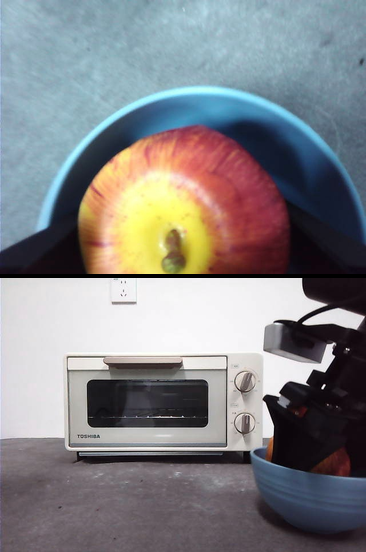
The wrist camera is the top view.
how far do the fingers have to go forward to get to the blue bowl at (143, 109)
0.005 meters
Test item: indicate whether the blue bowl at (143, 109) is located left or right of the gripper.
Left
